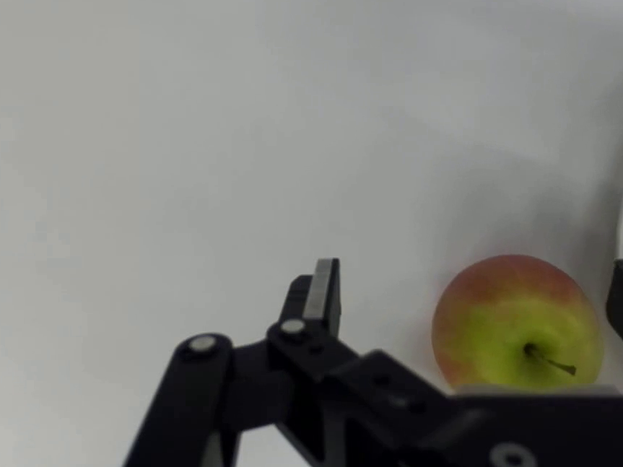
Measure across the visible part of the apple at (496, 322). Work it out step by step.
Physical size ≈ 6.4 cm
Endpoints: (432, 322), (598, 322)
Size in the image = 598 − 432 = 166 px
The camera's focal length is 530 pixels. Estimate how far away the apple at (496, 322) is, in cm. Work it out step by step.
Depth = focal length × physical size ÷ size in the image = 530 × 6.4 ÷ 166 = 20.4 cm
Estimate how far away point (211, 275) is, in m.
0.25
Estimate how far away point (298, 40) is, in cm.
25.0
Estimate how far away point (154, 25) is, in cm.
24.7
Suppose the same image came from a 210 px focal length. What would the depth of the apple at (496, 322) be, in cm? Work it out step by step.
Depth = focal length × physical size ÷ size in the image = 210 × 6.4 ÷ 166 = 8.1 cm
